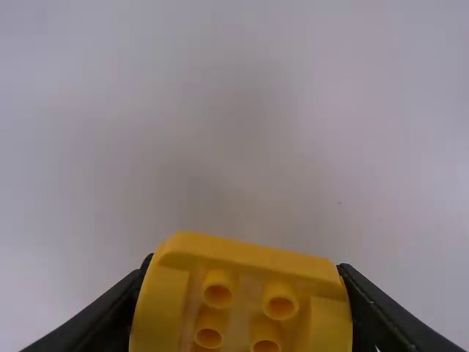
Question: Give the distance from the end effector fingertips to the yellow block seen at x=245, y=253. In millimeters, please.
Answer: 19 mm

